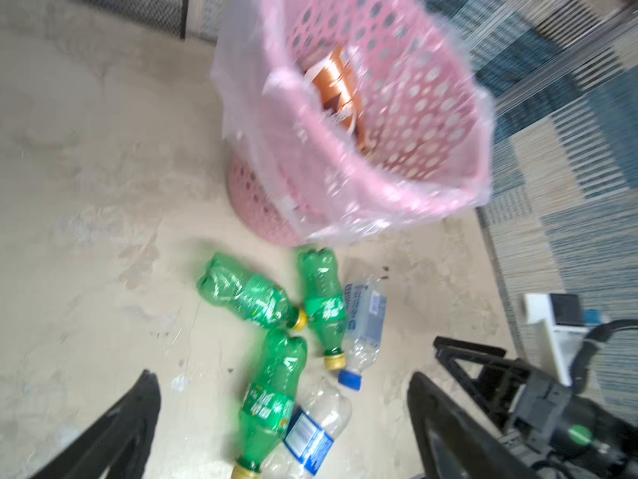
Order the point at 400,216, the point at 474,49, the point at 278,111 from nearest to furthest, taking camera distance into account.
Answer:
the point at 278,111 → the point at 400,216 → the point at 474,49

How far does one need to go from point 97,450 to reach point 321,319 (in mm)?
335

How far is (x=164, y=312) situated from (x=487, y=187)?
0.375 m

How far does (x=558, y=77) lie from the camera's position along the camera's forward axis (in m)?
0.677

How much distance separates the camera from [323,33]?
32.0 cm

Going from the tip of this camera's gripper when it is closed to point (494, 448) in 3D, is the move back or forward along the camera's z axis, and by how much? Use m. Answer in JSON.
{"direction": "back", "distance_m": 0.021}

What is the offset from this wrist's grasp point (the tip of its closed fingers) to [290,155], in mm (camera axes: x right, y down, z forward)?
(-10, -110, 115)

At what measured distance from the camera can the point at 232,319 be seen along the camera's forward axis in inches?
14.41

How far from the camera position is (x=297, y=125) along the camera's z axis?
186mm

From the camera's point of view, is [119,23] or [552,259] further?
[552,259]

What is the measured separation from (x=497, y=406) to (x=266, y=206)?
1.007ft

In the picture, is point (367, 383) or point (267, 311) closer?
point (267, 311)

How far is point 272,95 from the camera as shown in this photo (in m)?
0.187

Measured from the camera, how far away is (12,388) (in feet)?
0.767

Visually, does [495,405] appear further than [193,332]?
No

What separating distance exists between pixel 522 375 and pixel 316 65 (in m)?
0.390

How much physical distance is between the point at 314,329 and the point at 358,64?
0.346 m

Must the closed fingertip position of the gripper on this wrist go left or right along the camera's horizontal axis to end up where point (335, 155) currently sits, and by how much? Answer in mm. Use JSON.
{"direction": "right", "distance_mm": 24}

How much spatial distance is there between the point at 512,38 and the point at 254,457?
32.97 inches

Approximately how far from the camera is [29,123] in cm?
29.2

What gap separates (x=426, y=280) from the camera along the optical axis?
1.955 ft

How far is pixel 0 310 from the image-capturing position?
24.2 centimetres

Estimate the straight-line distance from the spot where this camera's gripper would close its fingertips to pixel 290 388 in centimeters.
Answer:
26.1

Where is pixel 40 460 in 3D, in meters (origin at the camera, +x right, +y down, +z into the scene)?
(-0.272, 0.204, 0.234)

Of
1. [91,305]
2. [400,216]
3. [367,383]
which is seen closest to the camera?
[400,216]

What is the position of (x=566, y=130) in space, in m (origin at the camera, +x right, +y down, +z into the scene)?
(0.541, -0.227, 0.666)

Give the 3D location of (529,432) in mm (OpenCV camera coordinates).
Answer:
(192, 166, 282)
